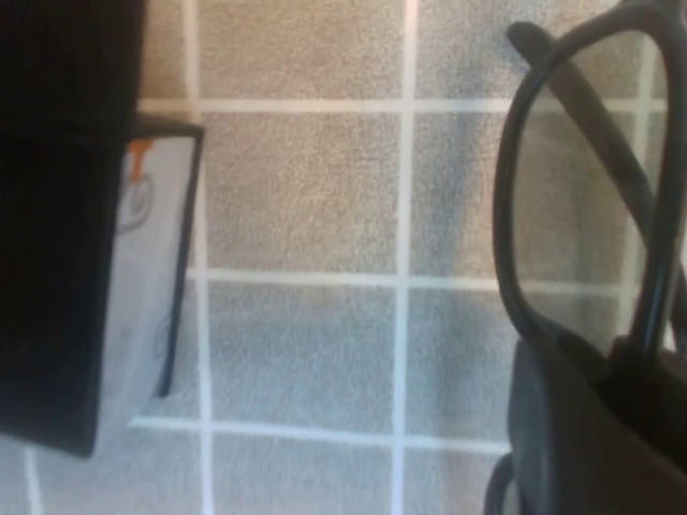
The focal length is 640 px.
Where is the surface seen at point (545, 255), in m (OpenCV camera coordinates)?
(0.047, -0.002, 0.146)

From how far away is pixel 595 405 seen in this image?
0.289 feet

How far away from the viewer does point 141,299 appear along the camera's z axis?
0.458 ft

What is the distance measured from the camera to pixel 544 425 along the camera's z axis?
0.081 m

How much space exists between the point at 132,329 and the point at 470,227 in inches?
3.07

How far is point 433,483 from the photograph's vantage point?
160 mm

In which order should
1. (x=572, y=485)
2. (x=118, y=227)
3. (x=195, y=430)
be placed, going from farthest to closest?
1. (x=195, y=430)
2. (x=118, y=227)
3. (x=572, y=485)

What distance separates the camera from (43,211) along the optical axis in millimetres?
122

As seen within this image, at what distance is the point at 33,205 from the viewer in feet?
0.401

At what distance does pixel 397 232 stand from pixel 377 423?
4.8cm

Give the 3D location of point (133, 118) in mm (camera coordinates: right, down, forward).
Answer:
(-37, -27, 120)

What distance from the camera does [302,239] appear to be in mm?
153

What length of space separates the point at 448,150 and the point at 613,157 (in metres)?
0.034

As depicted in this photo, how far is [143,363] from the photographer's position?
147 mm

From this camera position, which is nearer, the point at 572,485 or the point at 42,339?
the point at 572,485

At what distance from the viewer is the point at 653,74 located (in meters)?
0.136

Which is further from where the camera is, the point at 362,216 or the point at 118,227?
the point at 362,216

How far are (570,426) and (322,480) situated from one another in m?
0.096

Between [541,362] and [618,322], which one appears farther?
[618,322]

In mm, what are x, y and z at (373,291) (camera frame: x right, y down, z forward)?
(9, 6, 153)

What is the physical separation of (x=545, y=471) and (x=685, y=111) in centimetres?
9.9

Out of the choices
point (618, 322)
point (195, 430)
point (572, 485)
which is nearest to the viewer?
point (572, 485)
